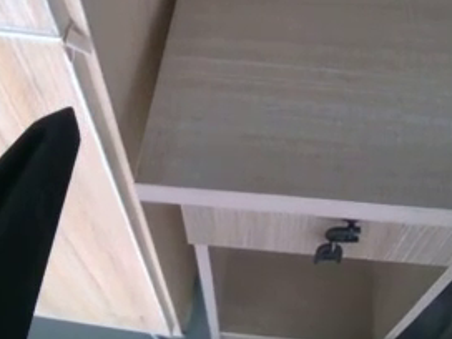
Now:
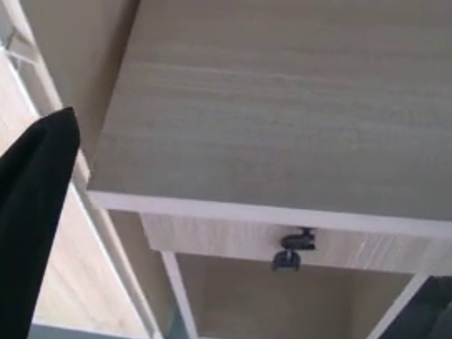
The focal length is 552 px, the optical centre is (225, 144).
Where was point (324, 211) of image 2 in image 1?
[369, 203]
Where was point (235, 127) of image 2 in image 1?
[279, 119]
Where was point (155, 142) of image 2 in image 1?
[200, 134]
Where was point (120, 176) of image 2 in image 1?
[164, 169]
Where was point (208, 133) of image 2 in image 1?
[253, 126]
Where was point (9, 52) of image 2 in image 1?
[65, 43]
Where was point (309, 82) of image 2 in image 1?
[350, 75]
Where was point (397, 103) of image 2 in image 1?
[439, 96]
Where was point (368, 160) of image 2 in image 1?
[413, 152]
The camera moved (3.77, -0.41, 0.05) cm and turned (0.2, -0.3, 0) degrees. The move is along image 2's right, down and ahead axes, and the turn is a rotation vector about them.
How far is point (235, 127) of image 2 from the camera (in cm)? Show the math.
Same point in image 1: (279, 119)
Lens distortion: small
Corrected for the turn = (279, 119) rotated by (-0.2, 0.3, 0) degrees = (282, 121)
Shift in x = 282 - 235 = 47 px
Pixels from centre = 282 - 225 = 57 px
Depth = (focal length × move right - pixels from centre × move ahead) / shift = (552 × 3.77 - 57 × 0.05) / 47 = (2081.04 - 2.85) / 47 = 2078.19 / 47 = 44.2 cm
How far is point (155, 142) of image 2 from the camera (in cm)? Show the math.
Same point in image 1: (200, 134)
Lens distortion: small
Corrected for the turn = (200, 134) rotated by (-0.2, 0.3, 0) degrees = (203, 136)
Shift in x = 203 - 155 = 48 px
Pixels from centre = 203 - 225 = -22 px
Depth = (focal length × move right - pixels from centre × move ahead) / shift = (552 × 3.77 - (-22) × 0.05) / 48 = (2081.04 - (-1.1)) / 48 = 2082.14 / 48 = 43.4 cm
